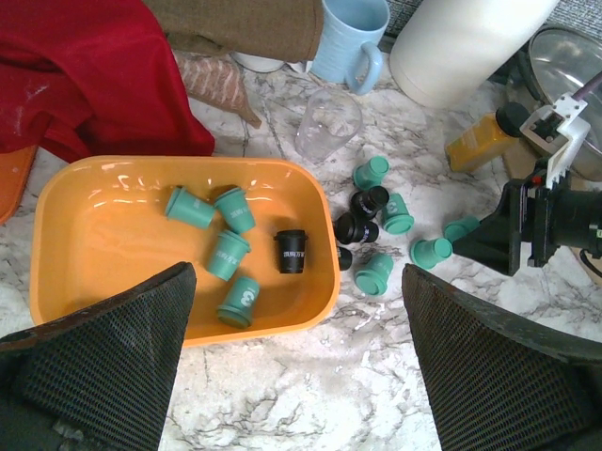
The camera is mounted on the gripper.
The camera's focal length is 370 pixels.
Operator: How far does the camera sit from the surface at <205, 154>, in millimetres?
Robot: about 398 mm
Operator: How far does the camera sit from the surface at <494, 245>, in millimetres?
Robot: about 400 mm
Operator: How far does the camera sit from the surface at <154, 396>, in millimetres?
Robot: about 110 mm
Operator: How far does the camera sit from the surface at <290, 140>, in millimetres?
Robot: about 449 mm
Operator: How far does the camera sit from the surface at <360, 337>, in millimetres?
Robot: about 393 mm
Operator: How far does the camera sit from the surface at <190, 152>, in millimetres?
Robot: about 393 mm
